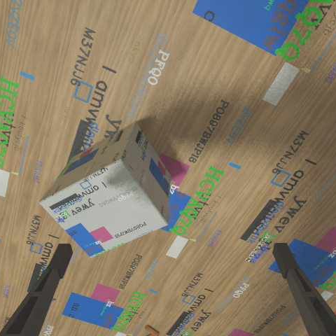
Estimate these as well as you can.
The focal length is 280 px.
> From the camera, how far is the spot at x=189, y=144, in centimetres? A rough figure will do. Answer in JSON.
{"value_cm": 26}
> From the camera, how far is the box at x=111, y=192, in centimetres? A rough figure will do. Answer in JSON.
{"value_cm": 20}
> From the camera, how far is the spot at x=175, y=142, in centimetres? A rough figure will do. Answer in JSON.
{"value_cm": 26}
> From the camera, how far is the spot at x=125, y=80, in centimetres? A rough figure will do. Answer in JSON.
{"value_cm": 24}
